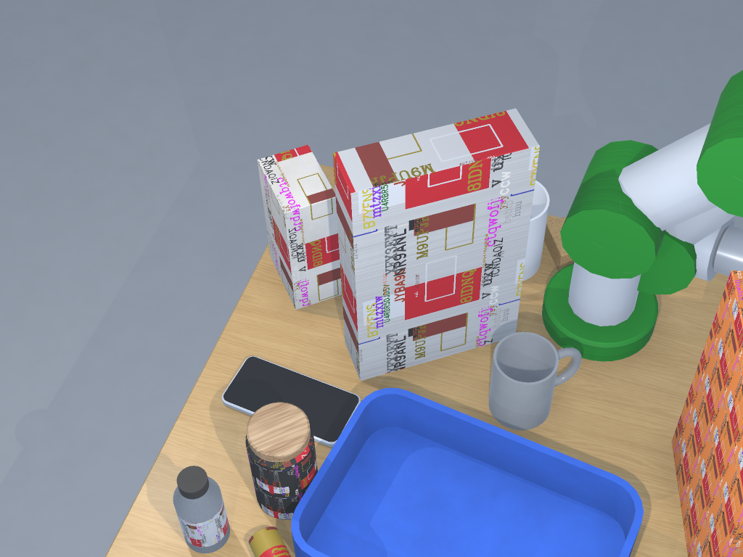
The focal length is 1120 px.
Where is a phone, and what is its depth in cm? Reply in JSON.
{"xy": [293, 389], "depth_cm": 128.4}
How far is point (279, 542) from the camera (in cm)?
113.8
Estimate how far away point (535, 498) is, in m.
1.19
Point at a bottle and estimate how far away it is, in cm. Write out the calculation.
Position in the image: (201, 510)
Edge pixels: (177, 515), (223, 503)
Apparent span = sqrt((223 - 177)^2 + (515 - 503)^2) = 48 px
Actual span: about 4.7 cm
Distance = focal length * actual span / apparent span = 1120 * 4.7 / 48 = 109.7 cm
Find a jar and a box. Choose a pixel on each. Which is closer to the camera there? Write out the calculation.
Jar: pixel (281, 457), depth: about 108.9 cm
Box: pixel (301, 225), depth: about 126.2 cm
Comparison: 108.9 < 126.2
Answer: jar
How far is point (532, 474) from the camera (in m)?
1.20
